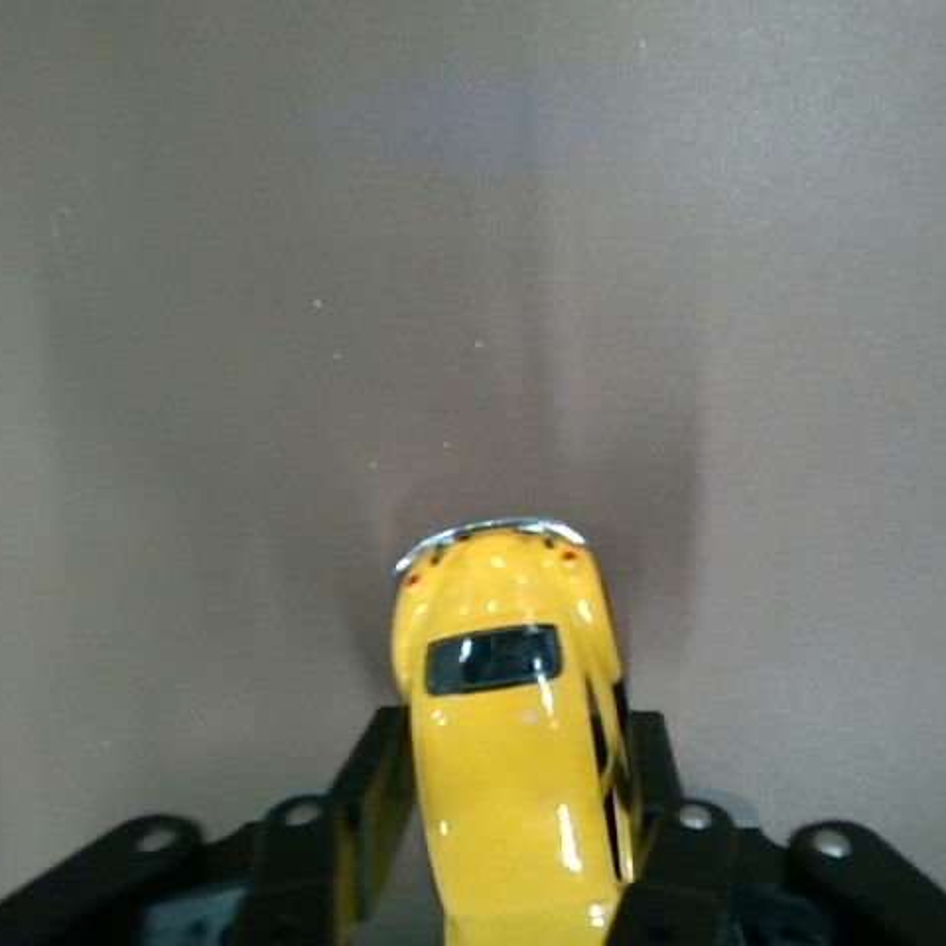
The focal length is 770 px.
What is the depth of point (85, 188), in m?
0.16
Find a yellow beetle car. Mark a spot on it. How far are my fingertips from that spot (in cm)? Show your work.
Where the fingertips would meet: at (524, 753), depth ≈ 16.4 cm
Yellow beetle car: at (505, 661), depth ≈ 13.8 cm
Ahead = object depth − fingertip depth = 13.8 − 16.4 = -2.6 cm
Right of the fingertips ≈ -0.2 cm
Down from the fingertips ≈ -2.6 cm
Total distance = √(ahead² + right² + down²) = √((-2.6)² + (-0.2)² + (-2.6)²) = 3.7 cm
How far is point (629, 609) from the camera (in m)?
0.17
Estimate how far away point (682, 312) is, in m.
0.16
